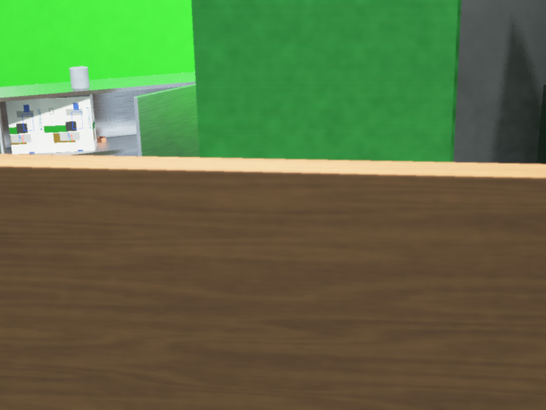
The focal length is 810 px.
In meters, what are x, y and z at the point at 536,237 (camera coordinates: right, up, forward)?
(0.107, -0.013, 0.325)

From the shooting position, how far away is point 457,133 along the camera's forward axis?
994 mm

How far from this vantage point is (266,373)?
36.4 centimetres

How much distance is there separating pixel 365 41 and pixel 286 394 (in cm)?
36.1

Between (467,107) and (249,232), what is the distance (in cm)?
68.6

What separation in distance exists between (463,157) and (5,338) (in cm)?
72.2

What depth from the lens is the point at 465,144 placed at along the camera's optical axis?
98.6cm

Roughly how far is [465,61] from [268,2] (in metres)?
0.391

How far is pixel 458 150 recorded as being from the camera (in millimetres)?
998

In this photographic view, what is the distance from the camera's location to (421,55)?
2.115 feet

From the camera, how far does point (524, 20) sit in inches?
34.27

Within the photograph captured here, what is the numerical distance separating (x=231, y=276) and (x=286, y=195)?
0.045m

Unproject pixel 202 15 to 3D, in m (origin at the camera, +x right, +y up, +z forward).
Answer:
(-0.057, 0.153, 0.656)

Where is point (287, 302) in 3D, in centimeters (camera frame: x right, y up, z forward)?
(0.6, -4.2, 35.1)

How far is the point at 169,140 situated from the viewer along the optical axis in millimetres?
2212

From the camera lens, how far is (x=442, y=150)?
2.189 feet

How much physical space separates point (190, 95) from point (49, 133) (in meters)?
0.403

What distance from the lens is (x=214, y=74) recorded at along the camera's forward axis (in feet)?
2.198
